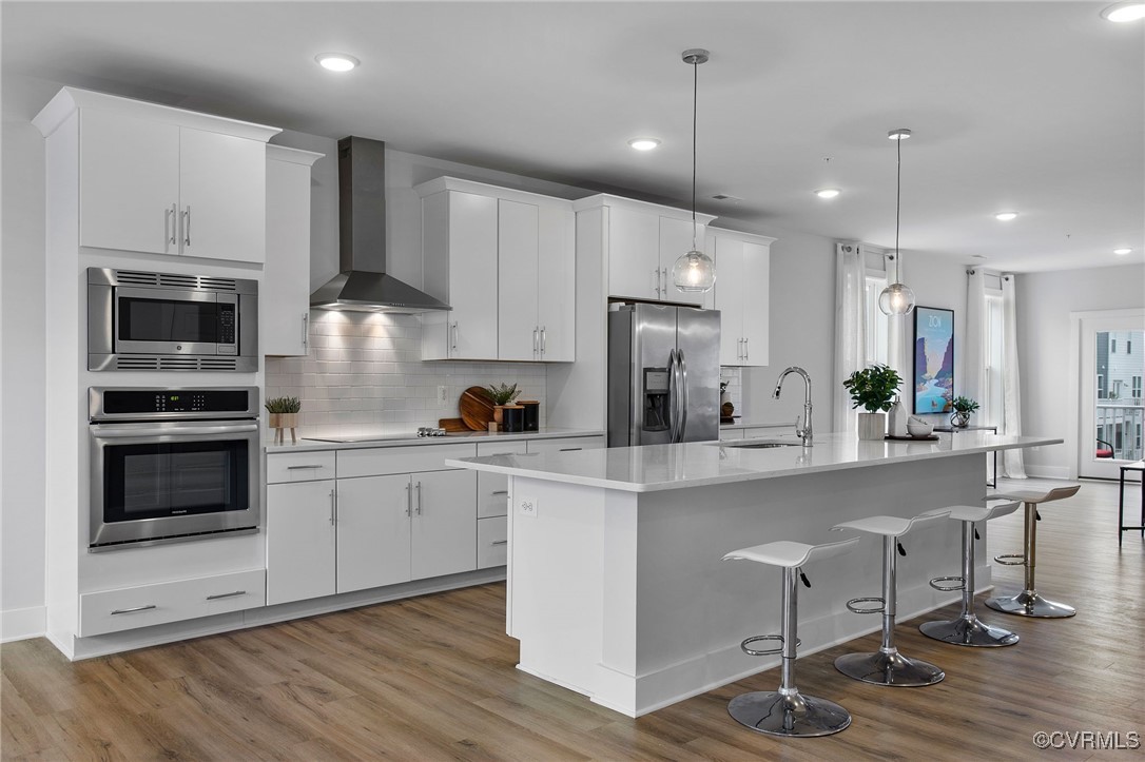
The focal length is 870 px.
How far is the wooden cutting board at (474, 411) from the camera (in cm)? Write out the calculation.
Edges: (476, 385), (476, 431)
Real size ≈ 30.6 cm
Size in pixels = 431 − 385 = 46 px
Depth = focal length × real size ÷ size in pixels = 870 × 30.6 ÷ 46 = 578.7 cm
